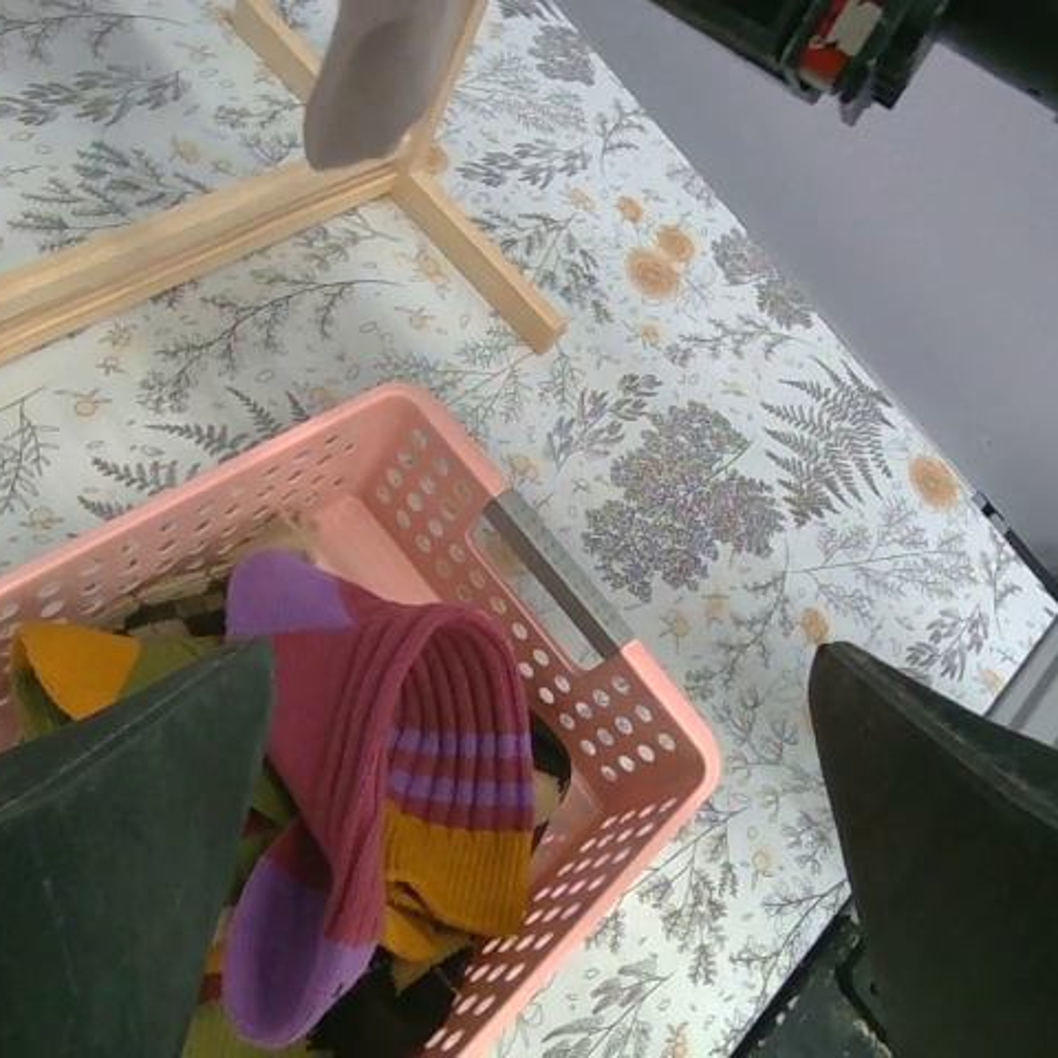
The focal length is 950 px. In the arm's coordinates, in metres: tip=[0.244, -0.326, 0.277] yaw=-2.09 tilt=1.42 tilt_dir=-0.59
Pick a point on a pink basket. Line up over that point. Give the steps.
Pink basket: pixel (349, 452)
Going straight down, the gripper lands at: (321, 853)
Error right in the picture ≈ 0.001 m
Error up in the picture ≈ 0.177 m
Picture right, in the arm's axes = (cos(yaw), sin(yaw)) = (cos(-2.09), sin(-2.09)) = (-0.496, -0.868)
Picture up, in the arm's axes = (-sin(yaw), cos(yaw)) = (0.868, -0.496)
Move = error right × picture right + error up × picture up = 0.001 × (-0.496, -0.868) + 0.177 × (0.868, -0.496) = (0.153, -0.089) m
New position = tip + move = (0.244, -0.326) + (0.153, -0.089) = (0.397, -0.415) m
Length of the move = √(0.153² + (-0.089)²) = 0.177 m
Already lined up (within 0.02 m)? 0.177 ≥ 0.02, so no
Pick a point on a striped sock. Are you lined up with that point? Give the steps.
Striped sock: pixel (415, 730)
Going straight down, the gripper lands at: (321, 853)
Error right in the picture ≈ 0.052 m
Error up in the picture ≈ 0.072 m
Picture right, in the arm's axes = (cos(yaw), sin(yaw)) = (cos(-2.09), sin(-2.09)) = (-0.496, -0.868)
Picture up, in the arm's axes = (-sin(yaw), cos(yaw)) = (0.868, -0.496)
Move = error right × picture right + error up × picture up = 0.052 × (-0.496, -0.868) + 0.072 × (0.868, -0.496) = (0.037, -0.081) m
New position = tip + move = (0.244, -0.326) + (0.037, -0.081) = (0.281, -0.407) m
Length of the move = √(0.037² + (-0.081)²) = 0.089 m
Lined up (within 0.02 m)? 0.089 ≥ 0.02, so no
